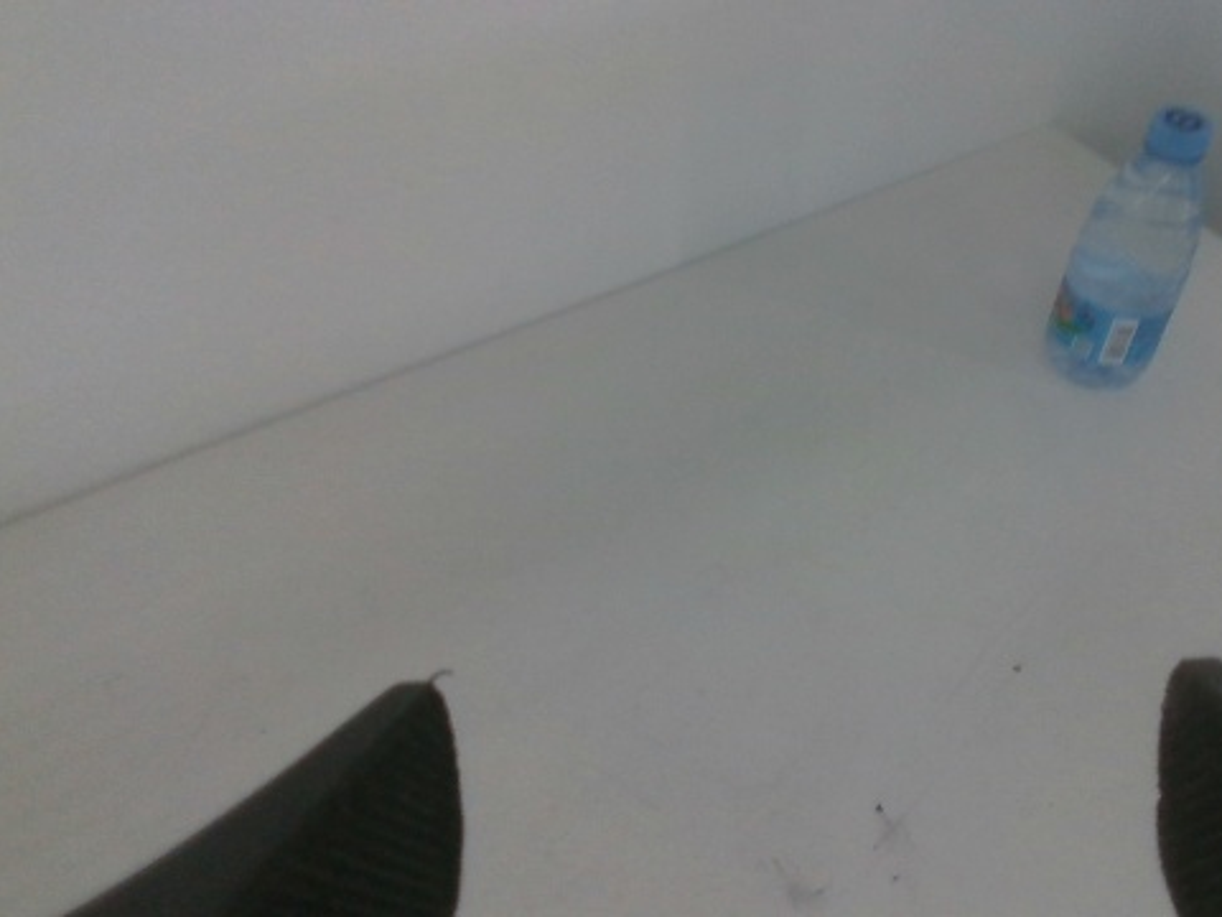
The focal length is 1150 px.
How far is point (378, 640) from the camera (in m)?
0.558
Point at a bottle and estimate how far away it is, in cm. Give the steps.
Pixel: (1141, 230)
Edge pixels: (1080, 380), (1195, 111)
Span in the image = sqrt((1195 - 1080)^2 + (380 - 111)^2) = 293 px
Physical span: about 16.2 cm
Depth = focal length * physical span / span in the image = 1150 * 16.2 / 293 = 63.6 cm
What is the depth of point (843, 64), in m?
0.724
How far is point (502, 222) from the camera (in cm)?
64.3
